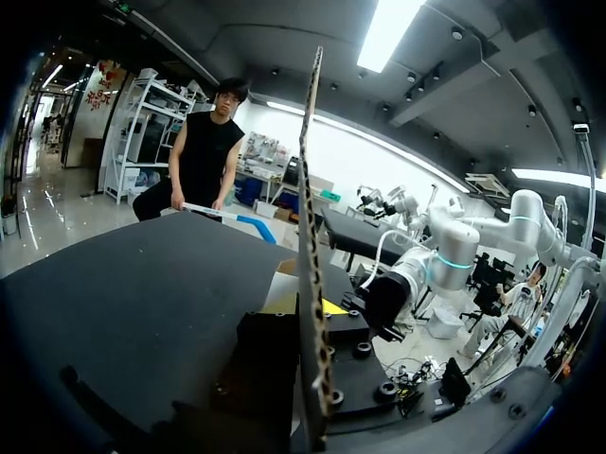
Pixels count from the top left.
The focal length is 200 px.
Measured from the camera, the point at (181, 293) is 1.0 ft away.
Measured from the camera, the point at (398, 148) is 14.9 ft away.
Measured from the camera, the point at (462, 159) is 13.6 ft away.
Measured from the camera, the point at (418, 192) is 16.0 ft away.
